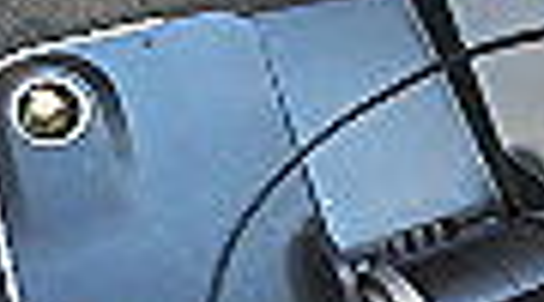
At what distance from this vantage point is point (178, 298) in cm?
41.6

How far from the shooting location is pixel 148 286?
41.2 centimetres

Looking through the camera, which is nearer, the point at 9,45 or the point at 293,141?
the point at 293,141

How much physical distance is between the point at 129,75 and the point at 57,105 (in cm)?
5.7

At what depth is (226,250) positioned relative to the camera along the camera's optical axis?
0.42 m

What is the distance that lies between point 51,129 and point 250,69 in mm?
159

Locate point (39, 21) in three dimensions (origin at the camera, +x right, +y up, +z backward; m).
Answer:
(-0.266, 0.150, -0.656)

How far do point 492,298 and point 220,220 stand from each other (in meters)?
0.21

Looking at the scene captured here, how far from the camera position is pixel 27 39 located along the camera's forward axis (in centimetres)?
65.2

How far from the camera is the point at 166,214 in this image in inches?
16.69

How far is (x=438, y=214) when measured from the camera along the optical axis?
0.48 metres

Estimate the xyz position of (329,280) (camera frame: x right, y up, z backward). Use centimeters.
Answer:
(4.6, -10.3, -42.5)

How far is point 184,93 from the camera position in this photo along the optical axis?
1.455 feet

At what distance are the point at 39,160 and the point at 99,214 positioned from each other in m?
0.06

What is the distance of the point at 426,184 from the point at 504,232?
10.6cm

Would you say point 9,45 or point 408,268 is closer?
point 408,268

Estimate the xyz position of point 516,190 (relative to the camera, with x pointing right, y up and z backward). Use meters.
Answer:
(0.223, -0.036, -0.475)

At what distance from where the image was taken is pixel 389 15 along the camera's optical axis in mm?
531

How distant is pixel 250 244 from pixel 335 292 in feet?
0.25

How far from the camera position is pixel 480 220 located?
47.8 centimetres
